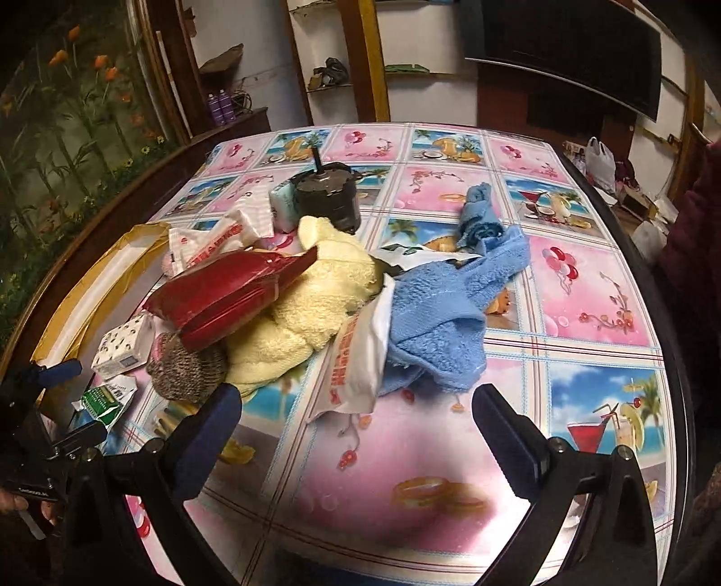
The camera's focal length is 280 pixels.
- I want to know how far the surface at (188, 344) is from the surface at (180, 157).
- approx. 145.4 centimetres
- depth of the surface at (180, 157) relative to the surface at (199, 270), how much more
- approx. 88.7 centimetres
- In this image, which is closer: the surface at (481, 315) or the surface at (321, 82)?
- the surface at (481, 315)
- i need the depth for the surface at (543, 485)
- approx. 5.2 centimetres
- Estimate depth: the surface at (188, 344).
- approx. 10.9 centimetres
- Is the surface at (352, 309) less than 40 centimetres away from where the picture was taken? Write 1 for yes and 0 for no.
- 1
